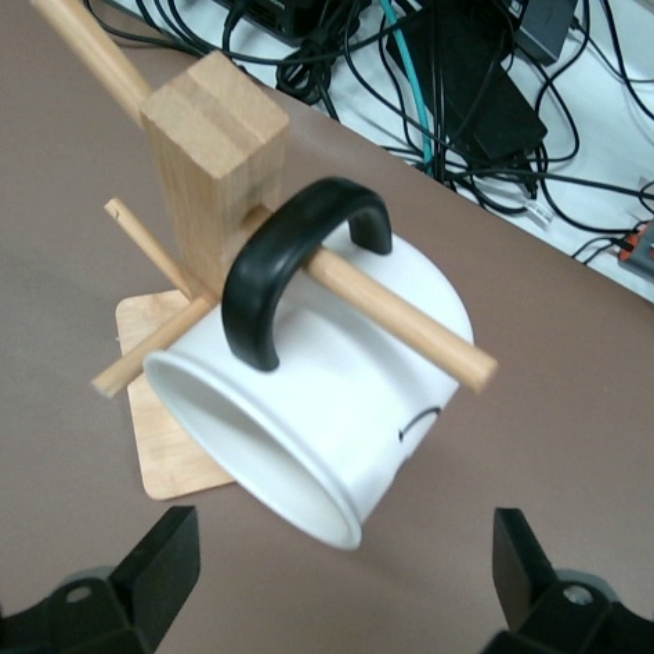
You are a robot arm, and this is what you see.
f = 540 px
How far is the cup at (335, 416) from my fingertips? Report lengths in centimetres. Approx. 3.9 cm.
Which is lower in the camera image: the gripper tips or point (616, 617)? Point (616, 617).
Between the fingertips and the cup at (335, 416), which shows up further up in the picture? The cup at (335, 416).
